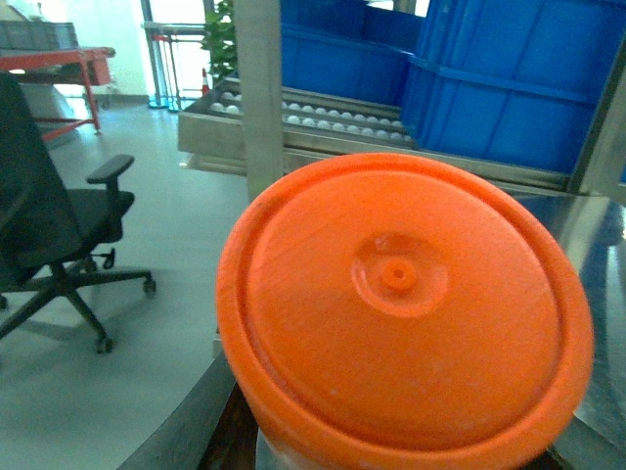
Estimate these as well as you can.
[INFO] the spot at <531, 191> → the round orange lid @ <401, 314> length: 81.4 cm.
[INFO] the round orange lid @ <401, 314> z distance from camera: 6.2 cm.
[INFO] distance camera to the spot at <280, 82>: 63.6 cm.
